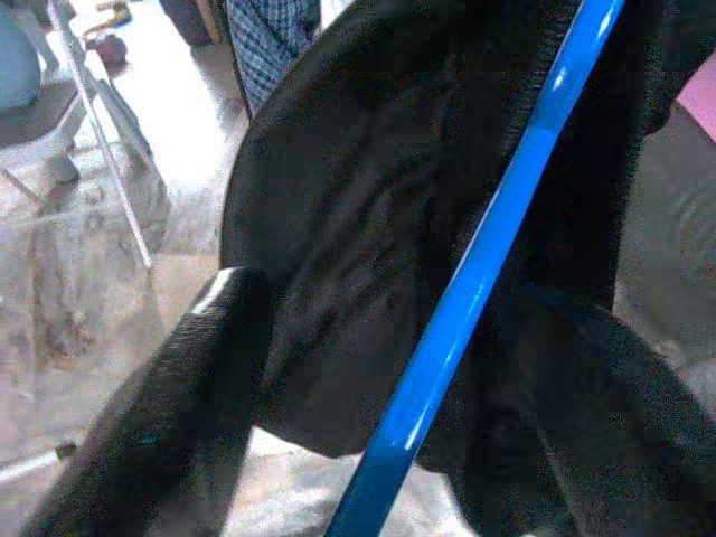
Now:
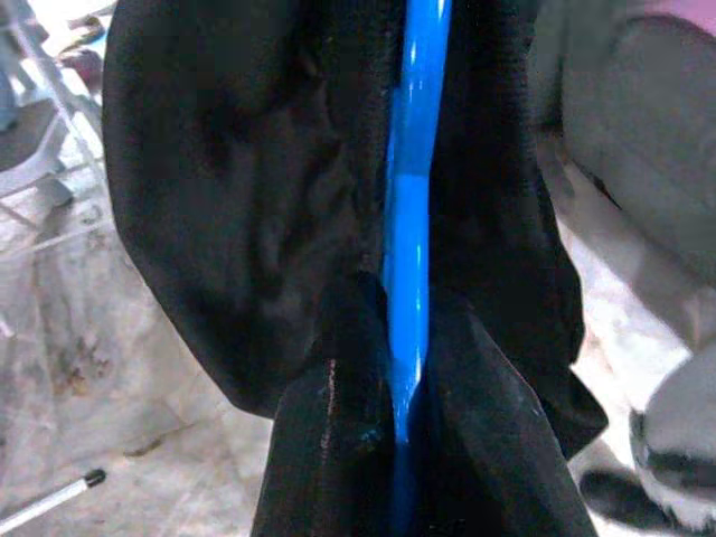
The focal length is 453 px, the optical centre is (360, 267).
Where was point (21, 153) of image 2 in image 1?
[40, 128]
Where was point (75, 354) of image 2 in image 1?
[62, 328]
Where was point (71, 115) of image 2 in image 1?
[90, 98]
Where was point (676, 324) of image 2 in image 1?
hidden
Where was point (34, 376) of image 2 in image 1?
[18, 346]
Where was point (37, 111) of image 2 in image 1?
[57, 90]
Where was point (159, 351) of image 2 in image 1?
[144, 336]
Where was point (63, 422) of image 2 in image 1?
[41, 393]
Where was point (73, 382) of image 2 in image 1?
[56, 355]
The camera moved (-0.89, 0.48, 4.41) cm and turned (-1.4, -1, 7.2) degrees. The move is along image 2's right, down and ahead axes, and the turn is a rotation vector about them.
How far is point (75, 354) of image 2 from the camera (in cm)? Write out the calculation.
In image 1: (62, 328)
Lens distortion: small
Without the rotation = (62, 328) rotated by (1.4, 1, -7.2) degrees = (83, 352)
Shift in x = 83 - 75 = 8 px, too small to triangulate
Estimated depth ~ 107.3 cm
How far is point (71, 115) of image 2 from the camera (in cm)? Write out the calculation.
In image 1: (90, 98)
Lens distortion: small
Without the rotation = (90, 98) rotated by (1.4, 1, -7.2) degrees = (79, 122)
Shift in x = 79 - 71 = 8 px, too small to triangulate
Estimated depth ~ 105.5 cm
